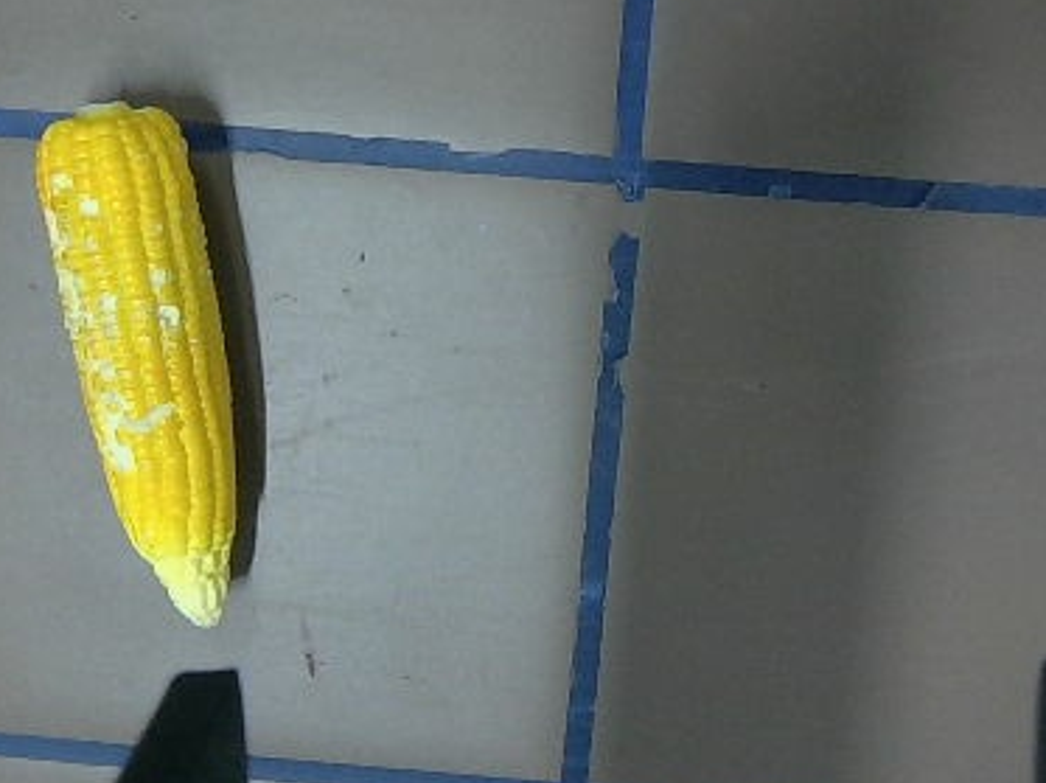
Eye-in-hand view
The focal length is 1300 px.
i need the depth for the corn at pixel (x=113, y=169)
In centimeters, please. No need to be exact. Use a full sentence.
From where the picture was taken, the corn at pixel (x=113, y=169) is about 40 centimeters away.
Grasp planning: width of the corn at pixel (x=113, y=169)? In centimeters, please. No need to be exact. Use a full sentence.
To grasp the corn at pixel (x=113, y=169), the gripper must open about 4 centimeters.
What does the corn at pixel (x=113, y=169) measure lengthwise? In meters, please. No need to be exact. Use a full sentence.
In the real world, the longest dimension of the corn at pixel (x=113, y=169) is about 0.18 meters.
